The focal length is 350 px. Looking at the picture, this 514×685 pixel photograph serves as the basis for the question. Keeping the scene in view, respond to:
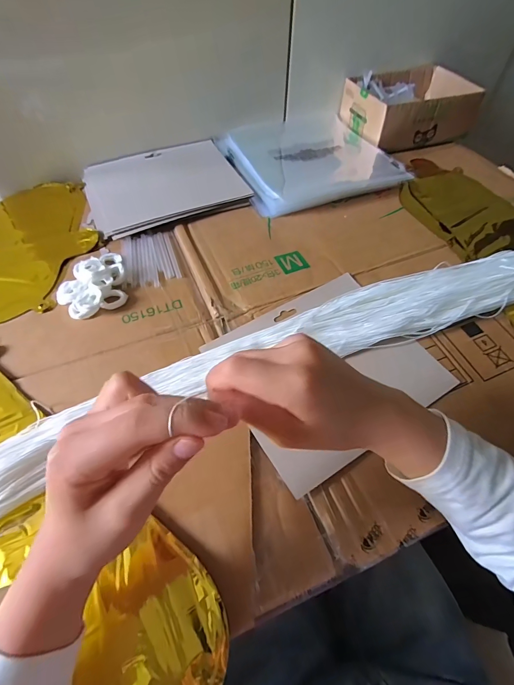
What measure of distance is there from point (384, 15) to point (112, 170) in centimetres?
50.7

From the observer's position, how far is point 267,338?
326mm

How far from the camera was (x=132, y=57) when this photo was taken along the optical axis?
617mm

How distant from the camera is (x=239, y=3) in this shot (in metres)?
0.57

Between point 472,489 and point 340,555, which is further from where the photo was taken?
point 340,555

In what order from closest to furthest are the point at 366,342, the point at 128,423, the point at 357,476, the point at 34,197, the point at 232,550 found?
1. the point at 128,423
2. the point at 232,550
3. the point at 357,476
4. the point at 366,342
5. the point at 34,197

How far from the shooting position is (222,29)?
0.60m

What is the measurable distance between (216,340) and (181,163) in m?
0.33

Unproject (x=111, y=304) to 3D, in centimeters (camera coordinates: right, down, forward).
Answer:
(-15.7, -4.1, 37.3)

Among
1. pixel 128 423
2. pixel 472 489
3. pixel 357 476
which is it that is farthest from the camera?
pixel 357 476

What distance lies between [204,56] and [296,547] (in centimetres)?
77.4

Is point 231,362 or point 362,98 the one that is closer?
point 231,362

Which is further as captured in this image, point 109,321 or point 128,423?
point 109,321

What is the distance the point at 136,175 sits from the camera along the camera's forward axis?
1.649 ft

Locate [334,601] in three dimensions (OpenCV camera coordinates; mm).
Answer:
(92, 306, 409)

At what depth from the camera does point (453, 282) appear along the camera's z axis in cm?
36.6

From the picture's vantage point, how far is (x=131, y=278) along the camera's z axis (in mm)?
394

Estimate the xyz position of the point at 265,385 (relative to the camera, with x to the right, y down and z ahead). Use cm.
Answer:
(0.4, 2.0, 16.1)

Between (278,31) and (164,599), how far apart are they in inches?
30.82

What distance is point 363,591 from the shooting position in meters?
0.37

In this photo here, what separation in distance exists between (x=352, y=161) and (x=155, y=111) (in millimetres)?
381

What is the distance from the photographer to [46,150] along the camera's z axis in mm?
569

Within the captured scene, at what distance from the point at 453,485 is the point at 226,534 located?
0.518 ft
